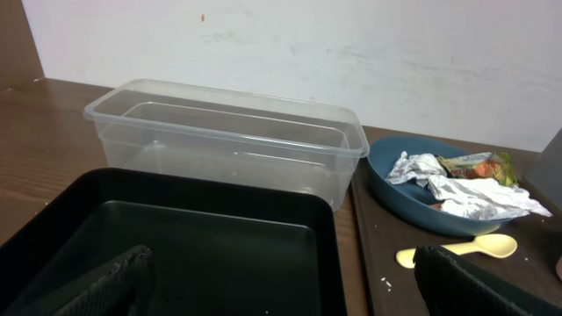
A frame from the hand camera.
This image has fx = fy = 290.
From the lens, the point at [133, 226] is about 12.0 inches away.
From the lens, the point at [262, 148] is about 12.3 inches away.
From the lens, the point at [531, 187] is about 19.1 inches away.
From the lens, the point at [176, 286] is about 9.9 inches away.
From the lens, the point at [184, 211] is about 13.1 inches away.
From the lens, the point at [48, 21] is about 22.2 inches away.
